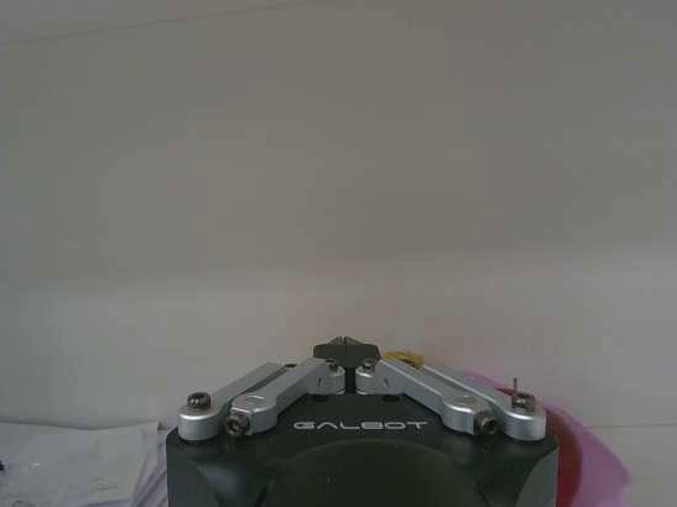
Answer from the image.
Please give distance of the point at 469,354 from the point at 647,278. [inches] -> 6.1
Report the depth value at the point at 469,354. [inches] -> 16.8
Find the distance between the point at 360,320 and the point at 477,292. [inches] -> 4.0
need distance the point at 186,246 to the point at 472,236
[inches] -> 9.5
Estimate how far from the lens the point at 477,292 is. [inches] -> 16.3
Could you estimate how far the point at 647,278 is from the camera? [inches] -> 15.9
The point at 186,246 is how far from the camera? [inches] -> 16.4
